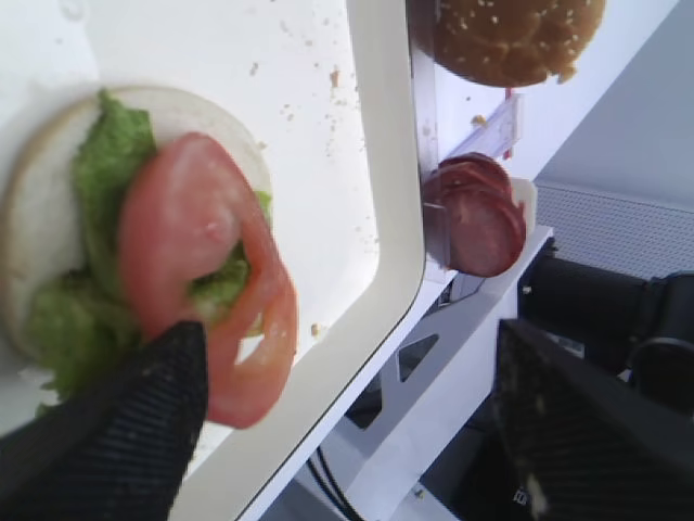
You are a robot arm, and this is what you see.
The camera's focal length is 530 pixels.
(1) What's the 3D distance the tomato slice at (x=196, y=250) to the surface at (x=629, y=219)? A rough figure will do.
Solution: roughly 188 centimetres
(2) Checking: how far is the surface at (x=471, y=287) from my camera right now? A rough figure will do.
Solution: roughly 45 centimetres
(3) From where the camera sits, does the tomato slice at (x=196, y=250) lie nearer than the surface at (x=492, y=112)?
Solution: yes
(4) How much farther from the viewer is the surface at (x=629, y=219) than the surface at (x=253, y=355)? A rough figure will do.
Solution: roughly 159 centimetres
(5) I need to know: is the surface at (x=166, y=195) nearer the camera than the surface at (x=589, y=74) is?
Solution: yes
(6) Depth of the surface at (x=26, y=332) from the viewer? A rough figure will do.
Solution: roughly 13 centimetres
